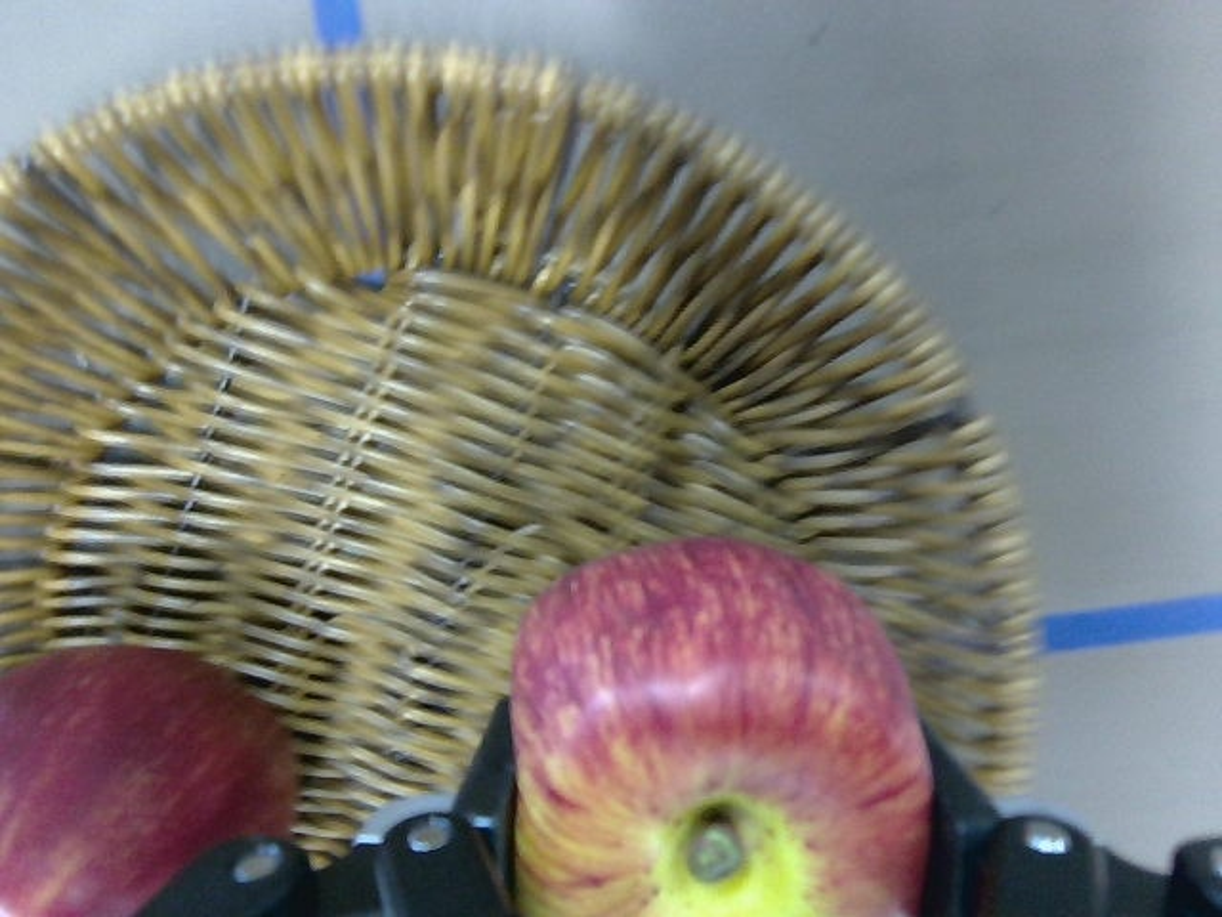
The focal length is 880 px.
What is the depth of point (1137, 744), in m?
0.220
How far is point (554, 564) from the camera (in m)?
0.202
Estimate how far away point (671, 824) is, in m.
0.113
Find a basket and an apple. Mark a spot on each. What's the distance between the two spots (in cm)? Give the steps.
Basket: pixel (388, 333), depth ~ 19.2 cm
Apple: pixel (722, 753), depth ~ 11.1 cm
Gap across the image ~ 9.0 cm
Depth gap = 19.2 - 11.1 = 8.1 cm
Distance = sqrt(gap across the image**2 + depth gap**2) = sqrt(9.0**2 + 8.1**2) = 12.1 cm
